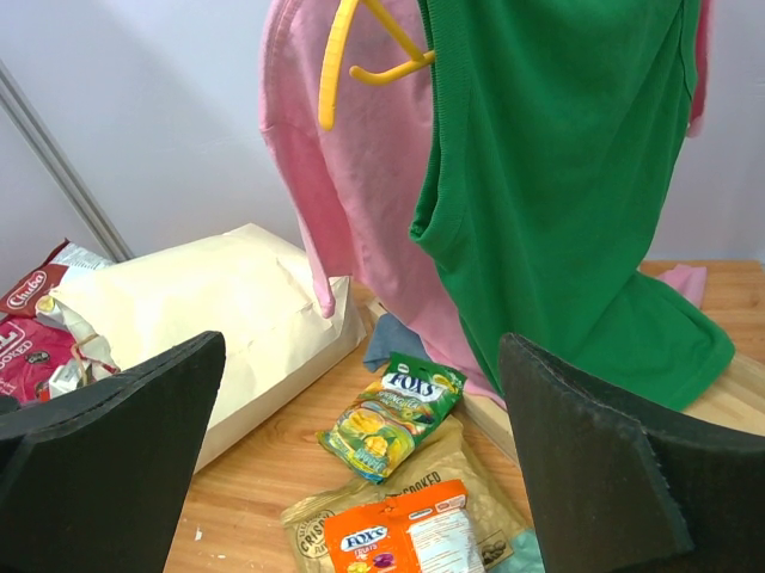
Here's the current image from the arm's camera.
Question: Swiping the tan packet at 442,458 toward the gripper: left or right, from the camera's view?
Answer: left

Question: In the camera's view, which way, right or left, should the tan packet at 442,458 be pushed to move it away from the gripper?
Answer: right

